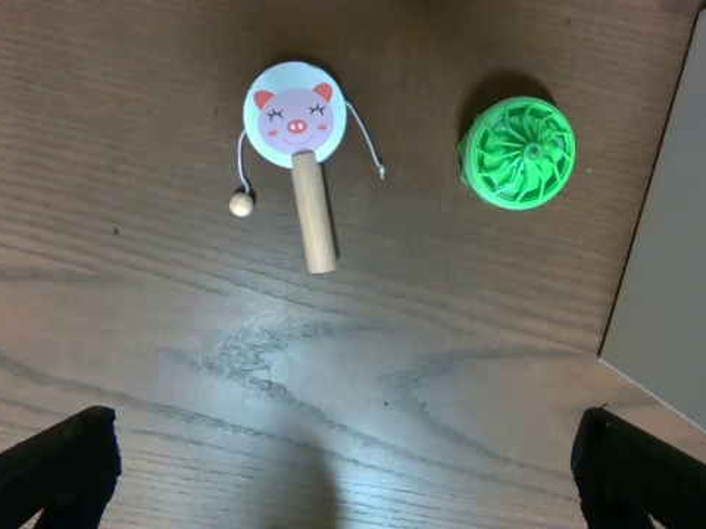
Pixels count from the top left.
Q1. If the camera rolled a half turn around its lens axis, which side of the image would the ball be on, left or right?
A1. right

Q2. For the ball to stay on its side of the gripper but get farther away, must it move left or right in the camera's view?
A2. left

